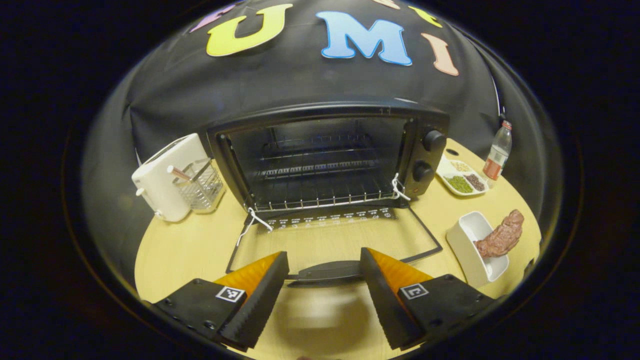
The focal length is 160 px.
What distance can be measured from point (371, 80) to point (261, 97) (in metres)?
0.38

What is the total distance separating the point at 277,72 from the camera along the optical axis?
0.38 meters

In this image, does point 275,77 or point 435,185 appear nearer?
point 435,185

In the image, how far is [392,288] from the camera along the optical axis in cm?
7.1

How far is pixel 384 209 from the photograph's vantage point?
10.28 inches

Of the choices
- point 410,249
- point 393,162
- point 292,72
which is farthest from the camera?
point 292,72

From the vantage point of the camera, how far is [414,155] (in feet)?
0.67

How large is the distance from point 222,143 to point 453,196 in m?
0.44

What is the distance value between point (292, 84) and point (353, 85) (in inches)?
7.95

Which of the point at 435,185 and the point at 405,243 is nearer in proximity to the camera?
the point at 405,243

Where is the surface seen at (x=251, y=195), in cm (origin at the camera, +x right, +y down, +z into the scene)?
(-11.5, 2.6, 24.6)

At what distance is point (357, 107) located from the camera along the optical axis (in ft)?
0.53

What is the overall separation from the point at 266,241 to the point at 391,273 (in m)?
0.19

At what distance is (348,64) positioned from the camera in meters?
0.38

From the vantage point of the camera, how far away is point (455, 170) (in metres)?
0.31

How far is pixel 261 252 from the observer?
20.5 cm

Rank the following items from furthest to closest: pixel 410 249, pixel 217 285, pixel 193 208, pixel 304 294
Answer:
pixel 193 208 > pixel 410 249 > pixel 304 294 > pixel 217 285

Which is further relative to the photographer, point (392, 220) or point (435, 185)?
point (435, 185)

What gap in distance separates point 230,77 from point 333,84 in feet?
1.15

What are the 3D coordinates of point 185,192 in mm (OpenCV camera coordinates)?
(-303, 26, 260)

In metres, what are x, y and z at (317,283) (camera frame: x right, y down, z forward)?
(-0.005, 0.147, 0.166)

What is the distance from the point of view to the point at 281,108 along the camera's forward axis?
16.4 centimetres

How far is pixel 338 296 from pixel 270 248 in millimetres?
124
